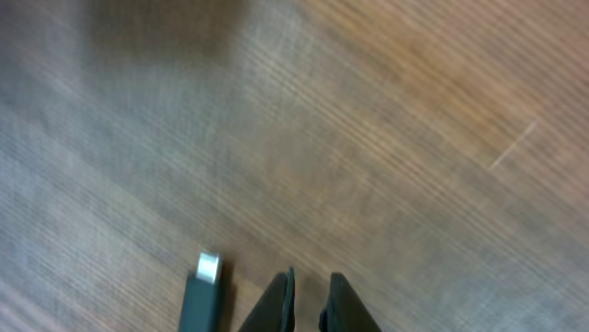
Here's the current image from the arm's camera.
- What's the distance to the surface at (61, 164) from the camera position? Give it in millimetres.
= 112
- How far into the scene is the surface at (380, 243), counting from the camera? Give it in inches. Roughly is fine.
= 4
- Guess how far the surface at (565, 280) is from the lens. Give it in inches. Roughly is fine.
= 4
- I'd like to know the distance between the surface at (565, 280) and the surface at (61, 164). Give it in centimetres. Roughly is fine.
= 16
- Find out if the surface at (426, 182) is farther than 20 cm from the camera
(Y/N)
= N
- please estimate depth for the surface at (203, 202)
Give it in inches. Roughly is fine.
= 4
